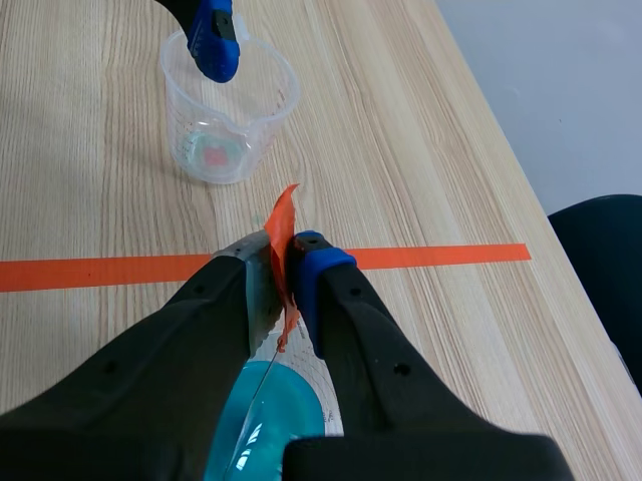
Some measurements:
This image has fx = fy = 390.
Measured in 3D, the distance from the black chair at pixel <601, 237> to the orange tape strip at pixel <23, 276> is 57.4 centimeters.
